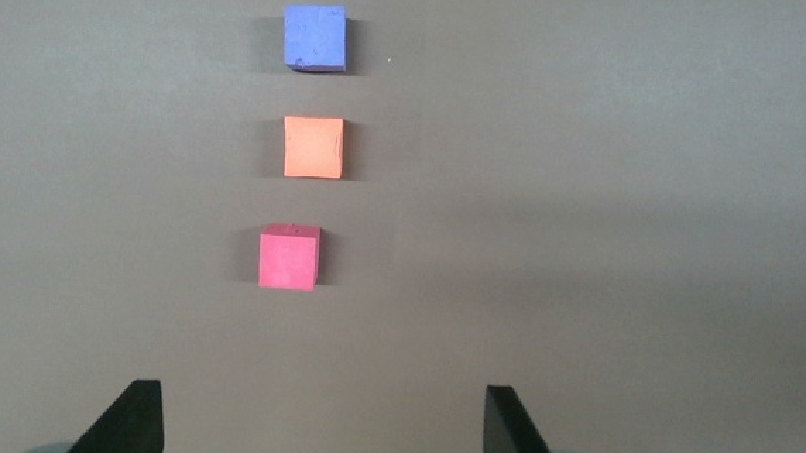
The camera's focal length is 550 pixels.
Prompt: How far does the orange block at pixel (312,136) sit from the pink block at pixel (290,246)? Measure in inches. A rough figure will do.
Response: 5

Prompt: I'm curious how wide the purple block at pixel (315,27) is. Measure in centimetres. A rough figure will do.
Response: 6

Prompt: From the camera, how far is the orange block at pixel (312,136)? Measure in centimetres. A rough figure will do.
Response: 57

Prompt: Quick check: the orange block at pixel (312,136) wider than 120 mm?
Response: No

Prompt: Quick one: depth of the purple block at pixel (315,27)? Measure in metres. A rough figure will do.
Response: 0.55

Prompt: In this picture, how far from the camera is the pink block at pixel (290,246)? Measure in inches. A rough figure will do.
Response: 23

